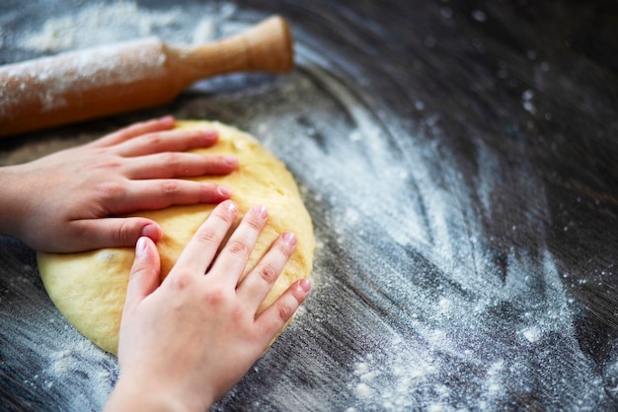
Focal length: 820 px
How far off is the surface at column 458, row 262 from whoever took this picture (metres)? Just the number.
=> 0.678
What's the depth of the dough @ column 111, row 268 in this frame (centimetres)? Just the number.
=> 60.6
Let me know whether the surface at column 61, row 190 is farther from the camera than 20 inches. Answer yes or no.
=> Yes
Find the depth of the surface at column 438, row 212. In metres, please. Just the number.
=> 0.713
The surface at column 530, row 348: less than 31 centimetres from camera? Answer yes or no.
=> No
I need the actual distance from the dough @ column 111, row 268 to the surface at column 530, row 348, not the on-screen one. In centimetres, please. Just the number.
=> 32.4
